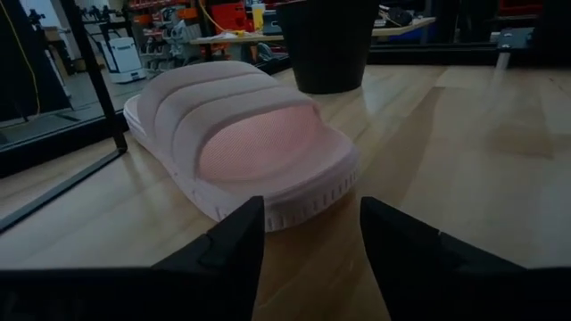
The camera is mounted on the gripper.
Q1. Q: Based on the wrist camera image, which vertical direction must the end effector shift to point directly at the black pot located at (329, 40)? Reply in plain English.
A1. Up, toward the black pot located at (329, 40).

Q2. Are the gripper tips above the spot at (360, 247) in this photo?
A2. Yes.

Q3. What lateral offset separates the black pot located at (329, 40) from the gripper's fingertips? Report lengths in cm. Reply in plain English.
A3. Best guess: 3.5 cm right.

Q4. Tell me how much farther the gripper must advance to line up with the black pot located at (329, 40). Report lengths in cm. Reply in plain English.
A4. The black pot located at (329, 40): 24.3 cm.

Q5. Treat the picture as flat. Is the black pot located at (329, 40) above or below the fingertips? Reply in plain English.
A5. In the picture, the black pot located at (329, 40) is above the fingertips.

